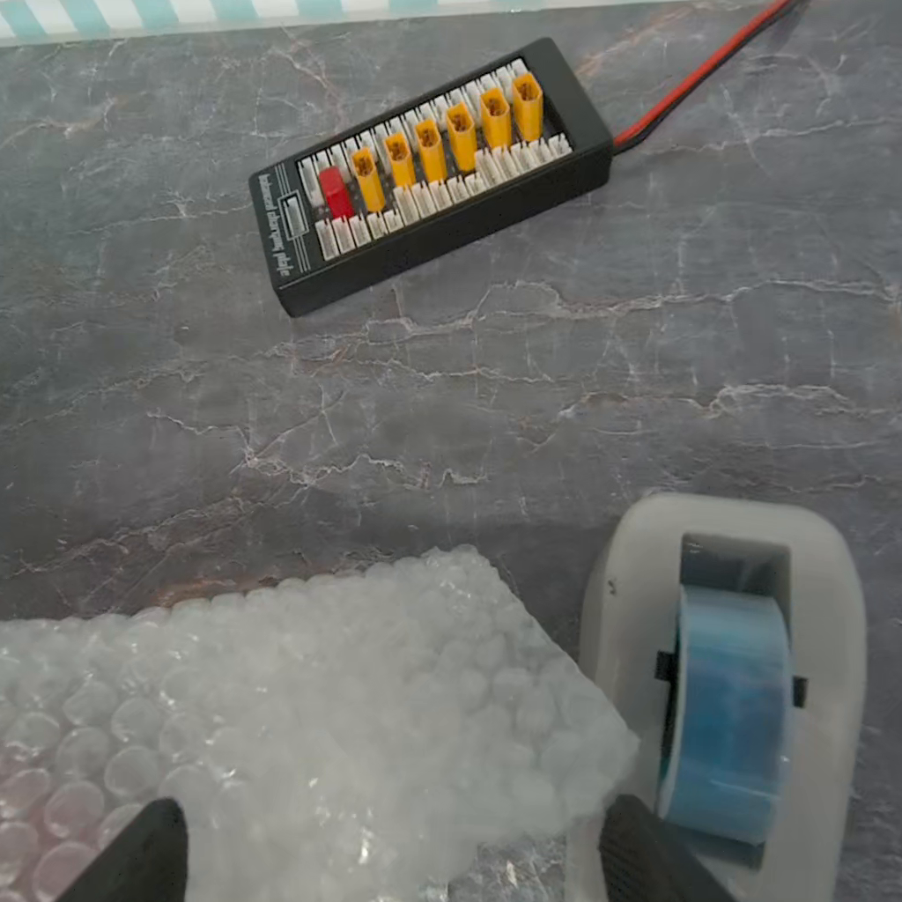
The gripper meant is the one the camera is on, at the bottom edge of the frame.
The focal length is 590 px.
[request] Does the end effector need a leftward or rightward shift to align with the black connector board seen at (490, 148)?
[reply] Right.
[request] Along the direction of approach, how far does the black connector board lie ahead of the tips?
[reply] 22.0 cm.
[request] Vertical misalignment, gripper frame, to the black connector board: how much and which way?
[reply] Up: 10.3 cm.
